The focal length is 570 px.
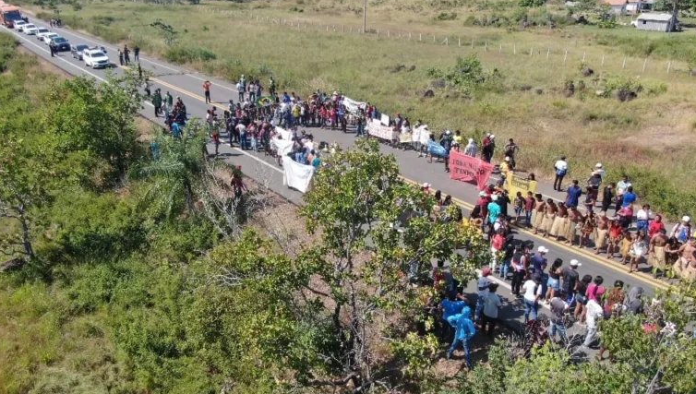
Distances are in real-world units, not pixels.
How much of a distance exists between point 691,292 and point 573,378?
2303 mm

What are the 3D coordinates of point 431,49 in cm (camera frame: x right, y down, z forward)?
(713, -1261, 4894)

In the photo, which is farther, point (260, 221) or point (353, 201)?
point (260, 221)

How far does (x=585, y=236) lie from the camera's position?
15538mm

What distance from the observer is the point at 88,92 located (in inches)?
844

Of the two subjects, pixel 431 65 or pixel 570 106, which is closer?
pixel 570 106

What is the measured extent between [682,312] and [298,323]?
591 centimetres

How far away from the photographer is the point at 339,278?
983cm

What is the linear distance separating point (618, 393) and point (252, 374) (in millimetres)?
6611

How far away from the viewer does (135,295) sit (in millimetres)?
15540

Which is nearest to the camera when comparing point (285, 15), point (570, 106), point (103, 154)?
point (103, 154)

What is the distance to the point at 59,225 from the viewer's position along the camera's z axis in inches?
768

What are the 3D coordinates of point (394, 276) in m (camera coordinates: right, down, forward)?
(0.76, 1.30, 9.36)

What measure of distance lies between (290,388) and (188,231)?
939cm

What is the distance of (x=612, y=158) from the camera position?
22.2 metres

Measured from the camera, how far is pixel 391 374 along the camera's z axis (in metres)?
11.9

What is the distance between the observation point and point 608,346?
8227 mm

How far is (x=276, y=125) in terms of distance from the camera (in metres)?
26.4

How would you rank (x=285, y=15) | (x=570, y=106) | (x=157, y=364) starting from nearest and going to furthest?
(x=157, y=364), (x=570, y=106), (x=285, y=15)

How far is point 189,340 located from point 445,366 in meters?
5.98

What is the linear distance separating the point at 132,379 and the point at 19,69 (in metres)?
36.3

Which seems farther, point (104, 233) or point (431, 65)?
point (431, 65)

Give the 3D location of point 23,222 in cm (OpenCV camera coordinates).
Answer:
(-961, 77, 1695)
